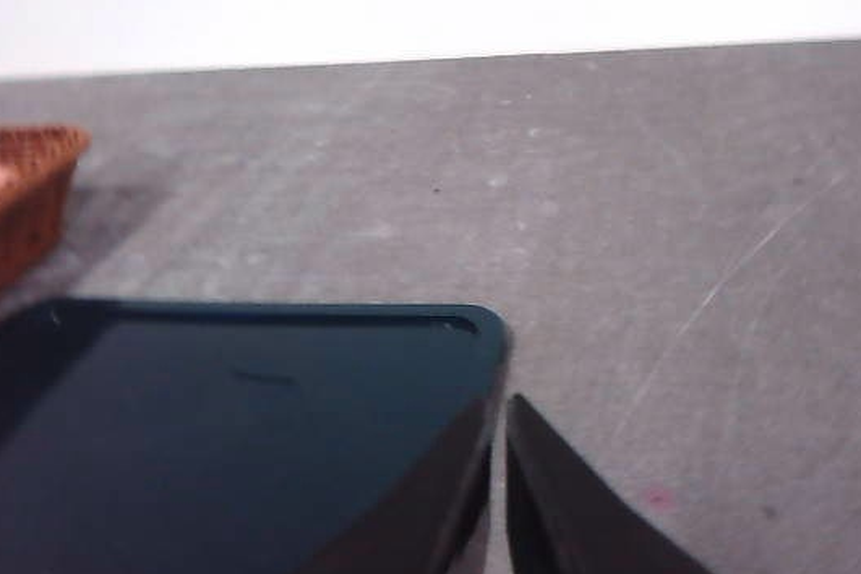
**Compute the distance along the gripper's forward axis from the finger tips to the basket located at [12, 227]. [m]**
0.280 m

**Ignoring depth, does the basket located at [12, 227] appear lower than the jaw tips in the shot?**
no

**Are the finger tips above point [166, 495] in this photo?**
yes

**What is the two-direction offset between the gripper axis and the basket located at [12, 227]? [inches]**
left by 10.6 in and down by 2.7 in

